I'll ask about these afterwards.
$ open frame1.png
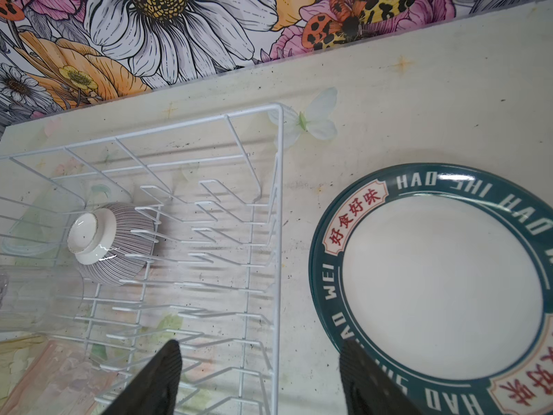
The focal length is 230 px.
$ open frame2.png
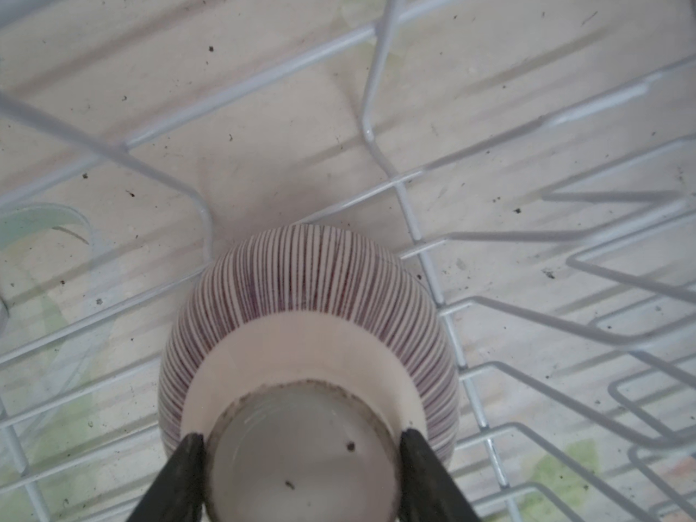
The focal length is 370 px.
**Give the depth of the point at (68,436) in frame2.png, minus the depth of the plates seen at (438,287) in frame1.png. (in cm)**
-5 cm

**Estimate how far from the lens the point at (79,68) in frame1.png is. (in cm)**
around 44 cm

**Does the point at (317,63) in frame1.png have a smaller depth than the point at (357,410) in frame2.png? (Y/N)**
N

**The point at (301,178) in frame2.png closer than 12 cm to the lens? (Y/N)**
N

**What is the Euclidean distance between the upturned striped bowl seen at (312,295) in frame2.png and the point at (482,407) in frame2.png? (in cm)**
around 12 cm

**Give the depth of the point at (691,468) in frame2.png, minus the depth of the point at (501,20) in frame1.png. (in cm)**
-13 cm

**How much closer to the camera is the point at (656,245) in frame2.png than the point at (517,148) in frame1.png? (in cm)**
9 cm

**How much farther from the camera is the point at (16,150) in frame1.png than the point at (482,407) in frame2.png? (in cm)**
33 cm

